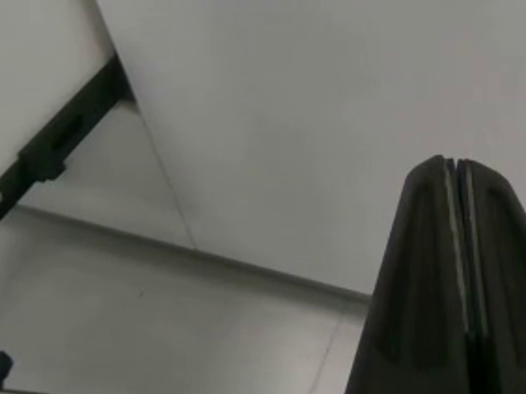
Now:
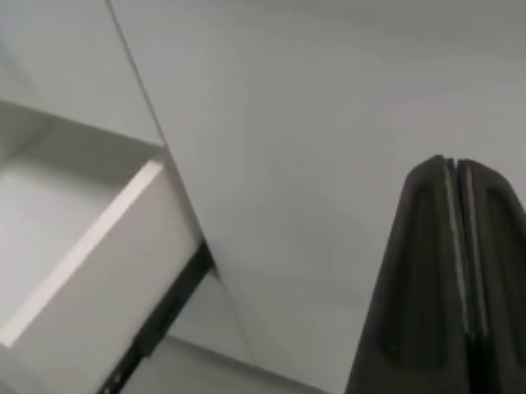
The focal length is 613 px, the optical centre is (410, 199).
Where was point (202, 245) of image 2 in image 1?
[113, 61]
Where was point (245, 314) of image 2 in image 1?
[176, 163]
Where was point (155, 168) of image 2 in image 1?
out of view
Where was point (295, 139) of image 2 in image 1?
out of view
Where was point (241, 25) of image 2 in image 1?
out of view
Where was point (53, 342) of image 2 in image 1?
out of view
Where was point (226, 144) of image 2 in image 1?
out of view
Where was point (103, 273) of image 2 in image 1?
out of view
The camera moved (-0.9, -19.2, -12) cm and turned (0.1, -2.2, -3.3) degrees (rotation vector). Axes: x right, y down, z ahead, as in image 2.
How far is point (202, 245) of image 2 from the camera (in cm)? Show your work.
In image 1: (113, 61)
Lens distortion: small
With the camera's turn undone = (113, 61) rotated by (-0.1, 2.2, 3.3) degrees = (150, 49)
Shift in y = 49 - 245 = -196 px
Pixels from centre = 49 - 199 = -150 px
Depth = (focal length * move down - pixels from centre * move ahead) / shift = (613 * (-19.2) - (-150) * (-12)) / (-196) = (-11769.6 - 1800) / (-196) = -13569.6 / (-196) = 69.2 cm
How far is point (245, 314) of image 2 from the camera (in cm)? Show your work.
In image 1: (176, 163)
Lens distortion: small
With the camera's turn undone = (176, 163) rotated by (-0.1, 2.2, 3.3) degrees = (205, 152)
Shift in y = 152 - 314 = -162 px
Pixels from centre = 152 - 199 = -47 px
Depth = (focal length * move down - pixels from centre * move ahead) / shift = (613 * (-19.2) - (-47) * (-12)) / (-162) = (-11769.6 - 564) / (-162) = -12333.6 / (-162) = 76.1 cm
